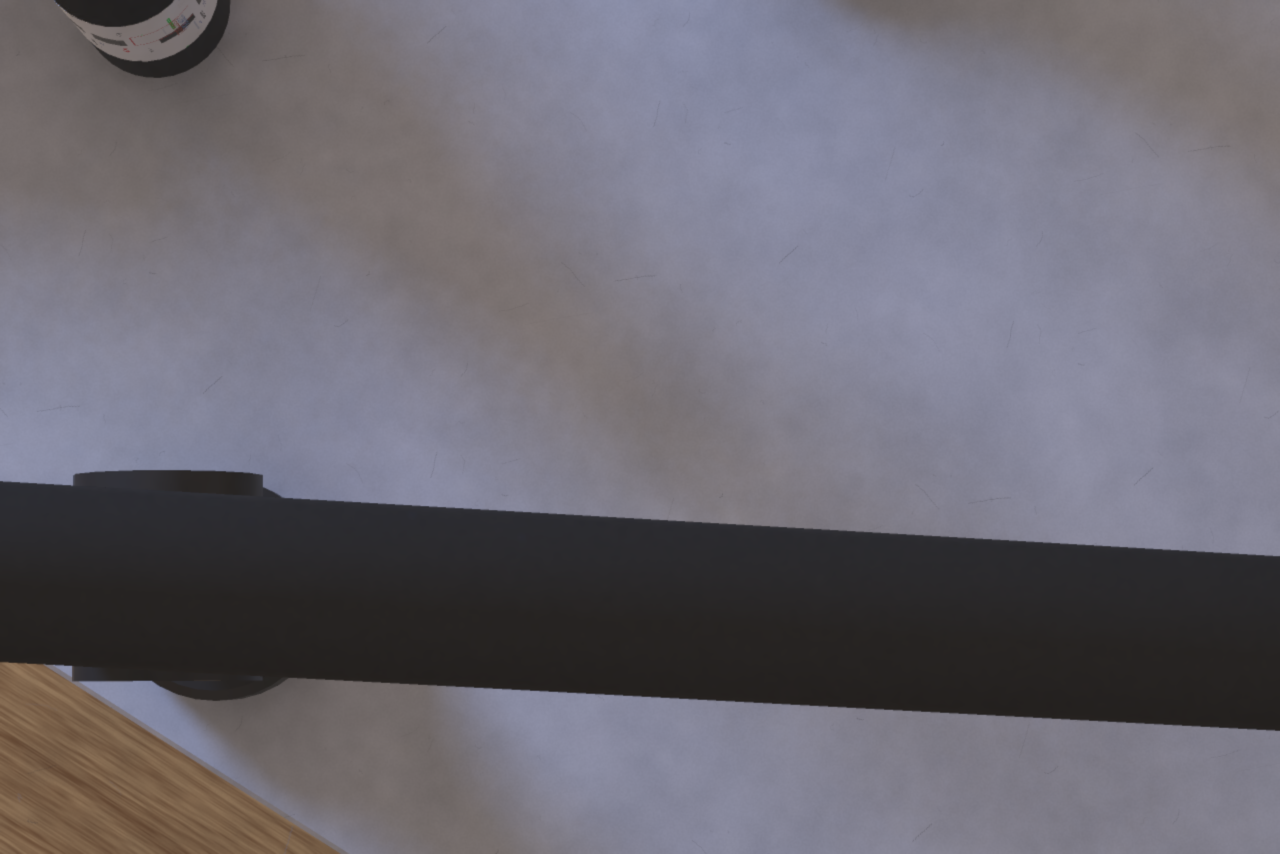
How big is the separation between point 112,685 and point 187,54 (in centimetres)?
25.2

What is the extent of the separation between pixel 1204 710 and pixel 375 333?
50.0 centimetres

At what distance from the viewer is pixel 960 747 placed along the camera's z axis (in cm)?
145.7

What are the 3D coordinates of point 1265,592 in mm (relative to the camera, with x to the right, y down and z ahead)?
(181, 48, 1062)

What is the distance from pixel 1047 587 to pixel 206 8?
50.8 cm

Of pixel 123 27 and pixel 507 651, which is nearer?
pixel 507 651

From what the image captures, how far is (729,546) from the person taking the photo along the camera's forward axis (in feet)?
3.45

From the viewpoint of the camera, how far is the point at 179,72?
147.4cm

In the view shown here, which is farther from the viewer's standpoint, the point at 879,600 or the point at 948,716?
the point at 948,716

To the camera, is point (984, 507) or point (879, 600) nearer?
point (879, 600)

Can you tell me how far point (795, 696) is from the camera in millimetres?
1057

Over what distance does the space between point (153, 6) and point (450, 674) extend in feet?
1.30

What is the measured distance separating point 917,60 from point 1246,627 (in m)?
0.47

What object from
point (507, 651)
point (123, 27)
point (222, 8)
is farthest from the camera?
point (222, 8)

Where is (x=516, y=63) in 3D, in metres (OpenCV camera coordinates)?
(-0.050, -0.146, 1.476)

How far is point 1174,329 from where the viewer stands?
1.47 meters

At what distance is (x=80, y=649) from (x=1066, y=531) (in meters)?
0.54

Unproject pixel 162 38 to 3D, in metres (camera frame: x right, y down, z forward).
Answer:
(-0.182, -0.148, 1.401)

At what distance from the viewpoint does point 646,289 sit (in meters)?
1.47

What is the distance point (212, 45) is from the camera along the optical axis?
1469 millimetres

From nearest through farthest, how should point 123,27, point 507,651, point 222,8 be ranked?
point 507,651 → point 123,27 → point 222,8

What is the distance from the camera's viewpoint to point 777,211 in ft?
4.83

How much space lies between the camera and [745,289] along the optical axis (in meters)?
1.47
